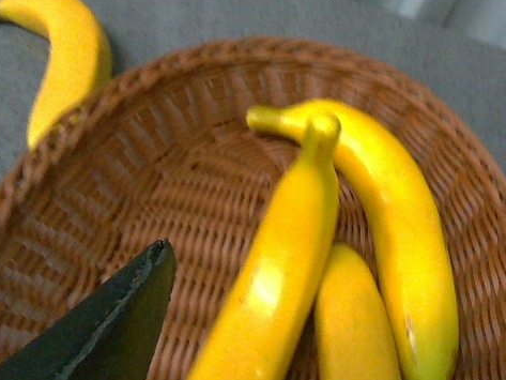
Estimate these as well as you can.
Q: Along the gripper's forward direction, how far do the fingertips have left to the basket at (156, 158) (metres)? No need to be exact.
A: About 0.15 m.
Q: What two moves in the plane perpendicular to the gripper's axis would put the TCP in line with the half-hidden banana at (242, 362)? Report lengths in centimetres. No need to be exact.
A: Left: 3 cm, down: 9 cm.
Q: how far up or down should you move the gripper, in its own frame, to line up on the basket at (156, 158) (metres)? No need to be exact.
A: Down: 0.07 m.
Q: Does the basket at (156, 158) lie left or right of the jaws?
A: Left.
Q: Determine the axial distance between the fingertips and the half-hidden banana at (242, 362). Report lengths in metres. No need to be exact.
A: About 0.03 m.
